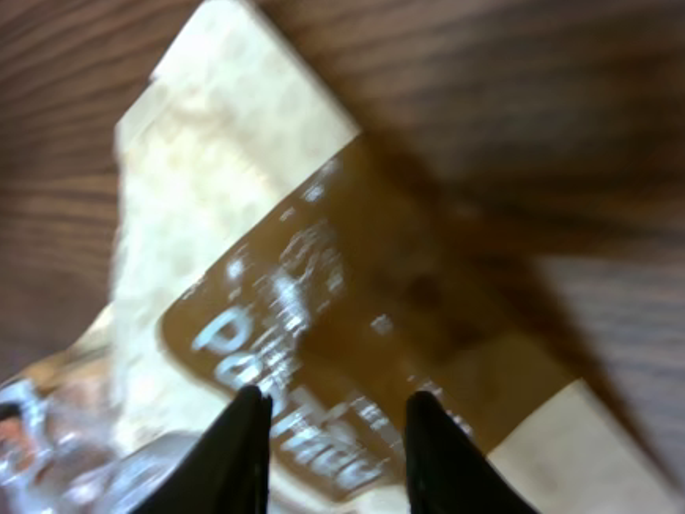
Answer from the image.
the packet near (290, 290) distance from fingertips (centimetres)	2.9
